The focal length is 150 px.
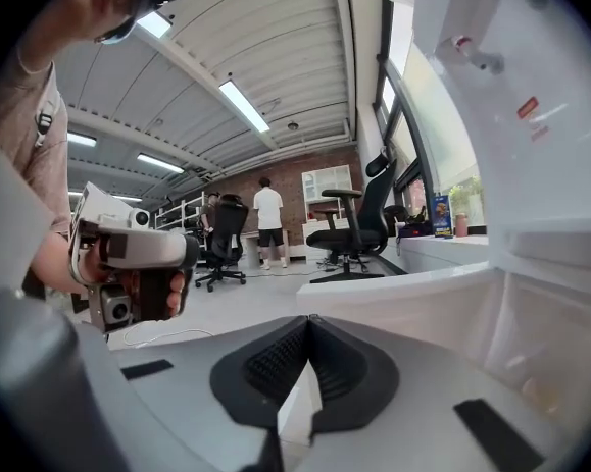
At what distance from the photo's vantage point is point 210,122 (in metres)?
2.466

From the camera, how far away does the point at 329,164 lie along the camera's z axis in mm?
3202

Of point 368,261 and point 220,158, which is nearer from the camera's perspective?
point 368,261

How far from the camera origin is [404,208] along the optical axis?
1.505 m

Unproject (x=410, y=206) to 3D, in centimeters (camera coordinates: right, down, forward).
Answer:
(145.1, -38.9, 164.7)

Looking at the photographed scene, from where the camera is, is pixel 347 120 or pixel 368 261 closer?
pixel 368 261

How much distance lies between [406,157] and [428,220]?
1020 mm

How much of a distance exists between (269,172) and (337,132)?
1893 millimetres

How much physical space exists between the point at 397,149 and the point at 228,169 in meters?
3.804

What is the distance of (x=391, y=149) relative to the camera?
1.838m

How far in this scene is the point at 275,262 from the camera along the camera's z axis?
10.191ft

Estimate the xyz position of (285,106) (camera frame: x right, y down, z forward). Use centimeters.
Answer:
(-22.2, -233.4, 234.0)

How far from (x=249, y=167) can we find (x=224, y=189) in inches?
42.07

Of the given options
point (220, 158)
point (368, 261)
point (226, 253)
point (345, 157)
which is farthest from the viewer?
point (220, 158)

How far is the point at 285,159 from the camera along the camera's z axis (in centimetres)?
360.8

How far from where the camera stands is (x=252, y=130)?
2725 millimetres

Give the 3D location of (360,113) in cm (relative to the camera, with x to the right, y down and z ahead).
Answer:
(102.6, -202.2, 202.7)

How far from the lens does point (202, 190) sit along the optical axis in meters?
4.636

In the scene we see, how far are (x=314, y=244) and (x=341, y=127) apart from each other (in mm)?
3264

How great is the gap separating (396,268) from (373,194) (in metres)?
0.810

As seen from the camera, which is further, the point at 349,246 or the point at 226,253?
the point at 226,253

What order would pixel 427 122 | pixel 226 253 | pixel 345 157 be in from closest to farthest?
1. pixel 427 122
2. pixel 226 253
3. pixel 345 157

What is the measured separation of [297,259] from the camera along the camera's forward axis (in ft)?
11.421
